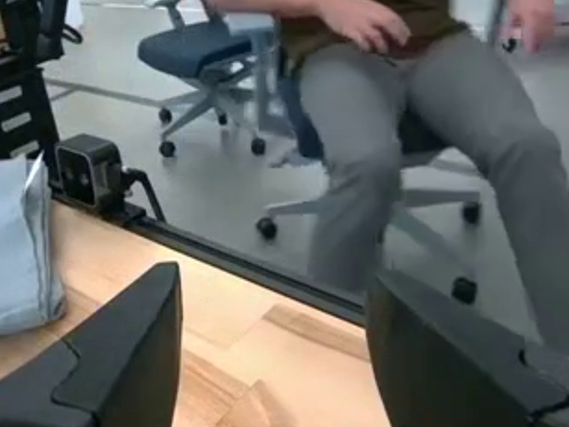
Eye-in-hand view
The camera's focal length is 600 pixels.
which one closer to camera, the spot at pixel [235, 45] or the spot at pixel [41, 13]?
spot at pixel [41, 13]
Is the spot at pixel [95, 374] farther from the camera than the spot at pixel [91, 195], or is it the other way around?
spot at pixel [91, 195]
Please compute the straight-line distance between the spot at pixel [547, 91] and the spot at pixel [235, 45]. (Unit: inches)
54.0
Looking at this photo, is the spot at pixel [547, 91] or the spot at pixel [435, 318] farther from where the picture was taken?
spot at pixel [547, 91]
